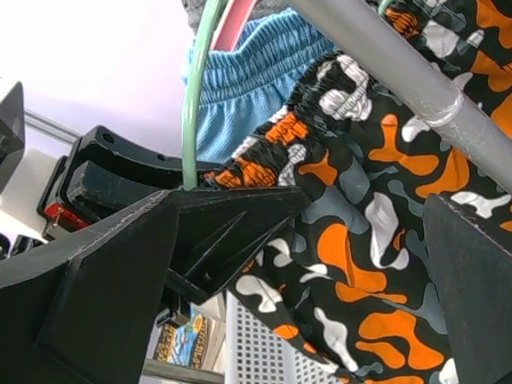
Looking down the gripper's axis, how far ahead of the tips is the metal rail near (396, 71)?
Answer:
6.4 cm
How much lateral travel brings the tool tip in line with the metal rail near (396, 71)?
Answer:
4.0 cm right
